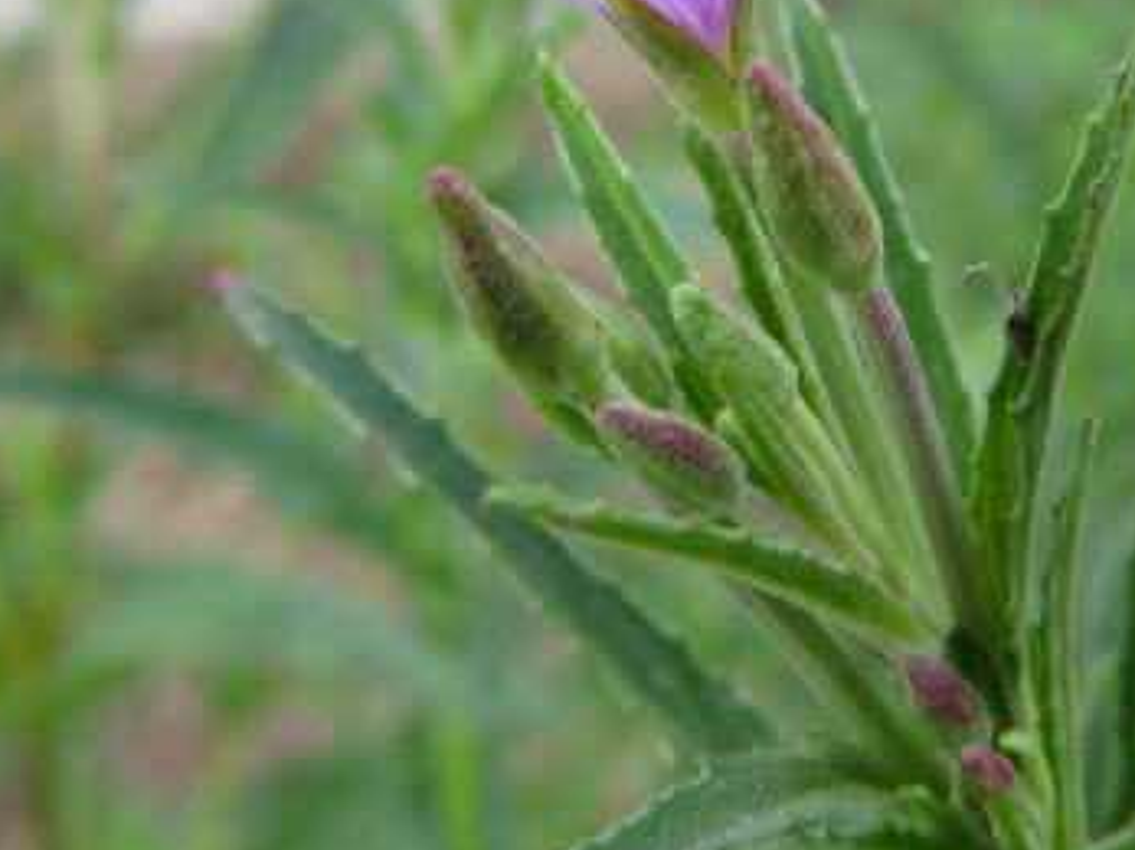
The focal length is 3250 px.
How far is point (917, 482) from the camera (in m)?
0.09
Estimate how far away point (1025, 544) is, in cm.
9.1
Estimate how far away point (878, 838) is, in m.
0.09
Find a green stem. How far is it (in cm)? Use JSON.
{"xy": [927, 459], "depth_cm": 9.1}
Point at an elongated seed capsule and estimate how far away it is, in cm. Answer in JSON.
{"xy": [518, 295], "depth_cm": 8.7}
